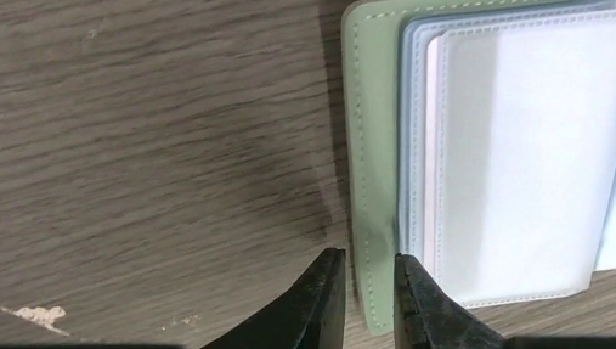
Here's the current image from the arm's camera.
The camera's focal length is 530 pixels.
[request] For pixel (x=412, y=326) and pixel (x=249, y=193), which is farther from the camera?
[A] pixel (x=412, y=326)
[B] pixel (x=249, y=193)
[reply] [B]
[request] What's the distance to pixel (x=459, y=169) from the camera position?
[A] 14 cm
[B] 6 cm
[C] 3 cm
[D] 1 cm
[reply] [A]
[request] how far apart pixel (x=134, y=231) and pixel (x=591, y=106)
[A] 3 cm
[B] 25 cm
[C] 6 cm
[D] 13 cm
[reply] [D]
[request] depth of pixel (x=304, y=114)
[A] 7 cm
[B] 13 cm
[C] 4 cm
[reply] [B]
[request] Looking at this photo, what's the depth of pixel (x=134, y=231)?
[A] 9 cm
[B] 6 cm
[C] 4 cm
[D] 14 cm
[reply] [D]
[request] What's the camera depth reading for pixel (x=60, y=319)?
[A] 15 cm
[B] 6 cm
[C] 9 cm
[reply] [A]
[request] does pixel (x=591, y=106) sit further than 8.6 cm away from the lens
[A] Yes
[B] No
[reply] [A]
